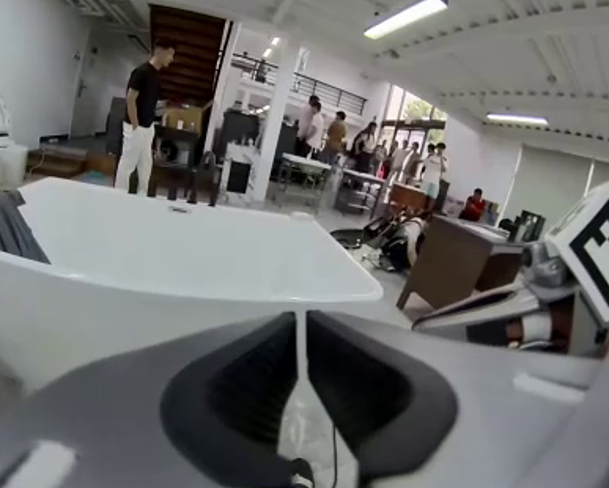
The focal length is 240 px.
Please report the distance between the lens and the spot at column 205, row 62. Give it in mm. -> It's about 3219 mm away.
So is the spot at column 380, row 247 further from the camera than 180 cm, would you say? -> Yes
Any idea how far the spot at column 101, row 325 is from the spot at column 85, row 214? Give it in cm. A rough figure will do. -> About 71 cm, straight-line.
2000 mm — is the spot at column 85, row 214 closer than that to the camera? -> Yes
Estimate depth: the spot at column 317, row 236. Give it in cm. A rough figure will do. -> Depth: 115 cm.
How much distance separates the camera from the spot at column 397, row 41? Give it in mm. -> Roughly 2591 mm from the viewpoint.
